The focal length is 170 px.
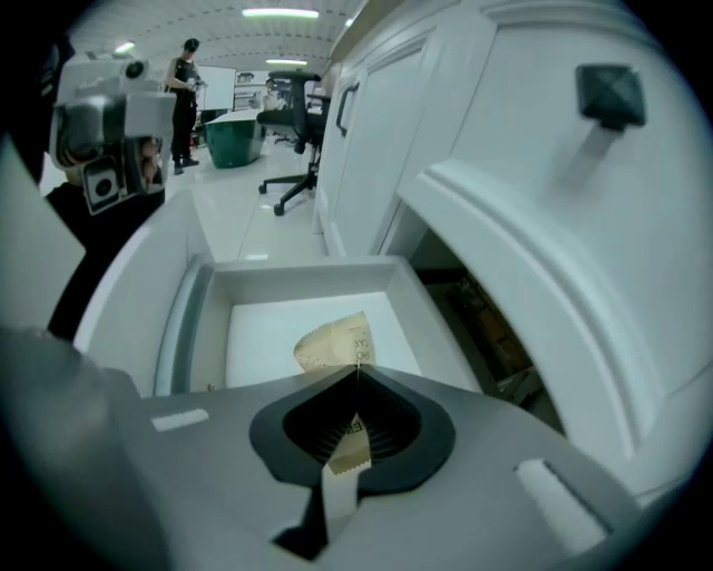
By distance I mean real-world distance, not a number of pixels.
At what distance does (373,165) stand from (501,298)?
0.726 feet

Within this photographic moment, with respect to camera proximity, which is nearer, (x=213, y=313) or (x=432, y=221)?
(x=432, y=221)

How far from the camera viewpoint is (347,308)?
0.728 feet

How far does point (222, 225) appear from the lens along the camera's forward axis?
2.542ft

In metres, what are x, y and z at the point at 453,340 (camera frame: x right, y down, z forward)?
(0.100, 0.058, 0.155)

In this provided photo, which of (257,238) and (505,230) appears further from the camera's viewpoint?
(257,238)

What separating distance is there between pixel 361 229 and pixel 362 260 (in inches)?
3.17

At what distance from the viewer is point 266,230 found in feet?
2.639

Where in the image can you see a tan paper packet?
[333, 341]

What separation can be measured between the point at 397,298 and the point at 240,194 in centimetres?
140.6

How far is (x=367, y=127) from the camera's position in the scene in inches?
8.31

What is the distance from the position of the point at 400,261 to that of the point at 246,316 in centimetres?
20.5

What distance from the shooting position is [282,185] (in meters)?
1.178

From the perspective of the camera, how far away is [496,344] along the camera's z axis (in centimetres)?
42.0

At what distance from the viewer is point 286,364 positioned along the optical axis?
0.163 m

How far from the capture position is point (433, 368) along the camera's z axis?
165 mm

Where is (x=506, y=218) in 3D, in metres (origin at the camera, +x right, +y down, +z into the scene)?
(0.078, -0.035, 0.068)

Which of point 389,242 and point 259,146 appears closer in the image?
point 389,242
